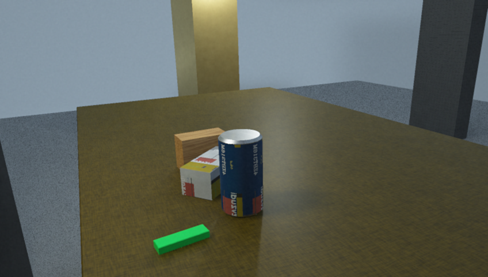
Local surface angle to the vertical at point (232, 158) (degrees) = 0°
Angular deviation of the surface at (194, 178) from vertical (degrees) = 0°
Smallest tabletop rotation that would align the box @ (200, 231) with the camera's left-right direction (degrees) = 32°
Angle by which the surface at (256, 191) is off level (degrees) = 90°
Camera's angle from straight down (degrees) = 73°
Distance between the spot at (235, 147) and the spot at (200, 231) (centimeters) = 12.3 cm
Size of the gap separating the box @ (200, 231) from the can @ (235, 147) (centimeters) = 5.0 cm
